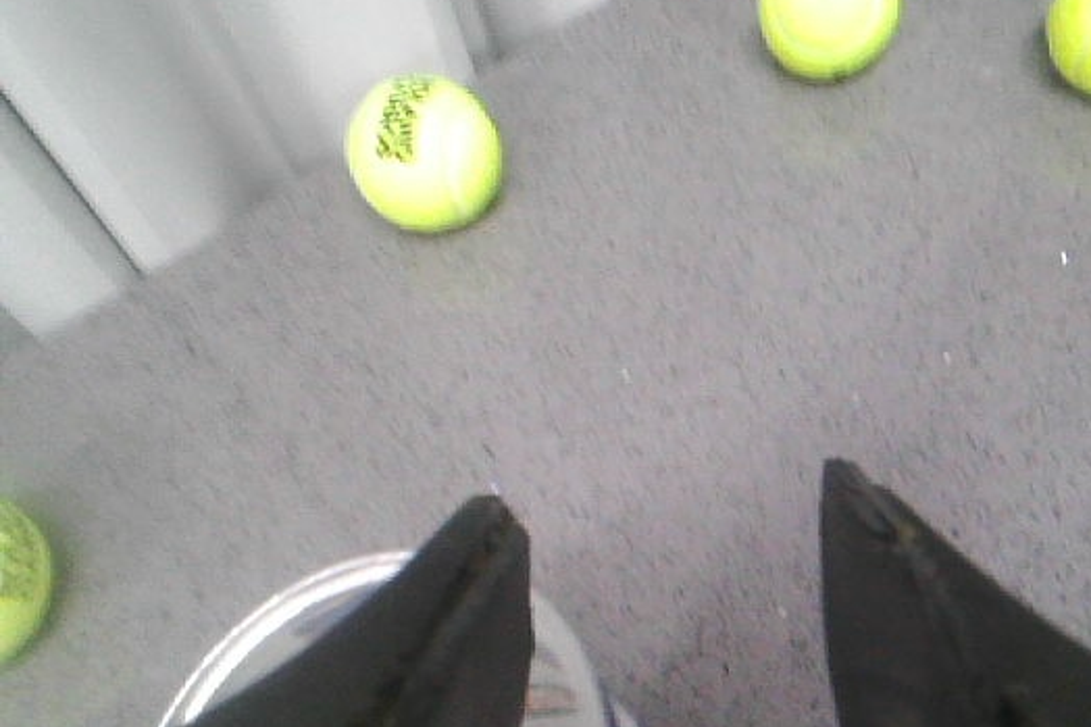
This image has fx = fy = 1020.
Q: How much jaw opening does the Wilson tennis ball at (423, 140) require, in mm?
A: 70
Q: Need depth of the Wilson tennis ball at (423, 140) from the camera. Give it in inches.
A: 17.9
